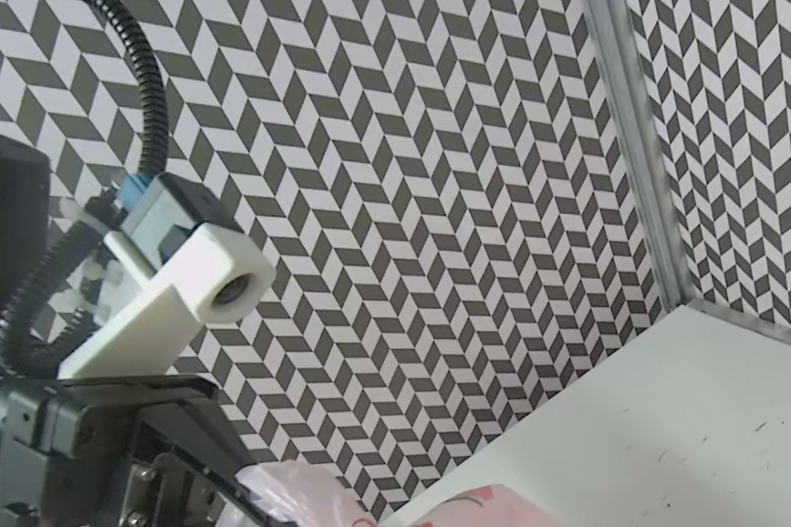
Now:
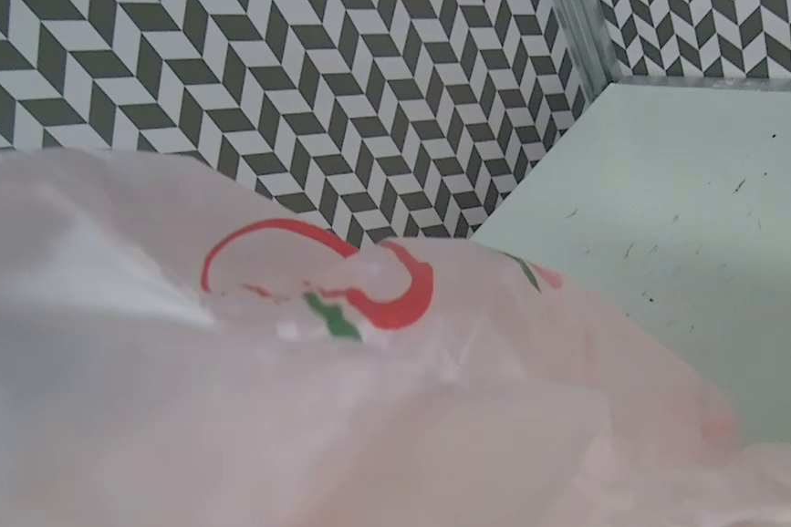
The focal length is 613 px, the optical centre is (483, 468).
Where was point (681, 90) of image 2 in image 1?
[735, 328]
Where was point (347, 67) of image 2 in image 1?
[467, 265]
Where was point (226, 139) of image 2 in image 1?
[362, 303]
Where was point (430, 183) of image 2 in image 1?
[517, 355]
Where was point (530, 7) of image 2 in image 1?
[624, 236]
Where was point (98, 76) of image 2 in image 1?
[282, 253]
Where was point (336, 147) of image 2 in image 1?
[444, 318]
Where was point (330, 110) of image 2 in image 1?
[446, 292]
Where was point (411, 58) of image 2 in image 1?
[520, 264]
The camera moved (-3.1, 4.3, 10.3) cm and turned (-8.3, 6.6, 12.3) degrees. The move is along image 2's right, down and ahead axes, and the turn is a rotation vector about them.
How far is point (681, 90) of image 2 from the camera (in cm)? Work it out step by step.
Same point in image 1: (735, 328)
Lens distortion: small, but non-square pixels can throw off triangulation
Depth by eye ≈ 59.1 cm
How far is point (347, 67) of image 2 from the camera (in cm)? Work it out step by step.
Same point in image 1: (467, 265)
Lens distortion: small, but non-square pixels can throw off triangulation
Depth by eye ≈ 56.5 cm
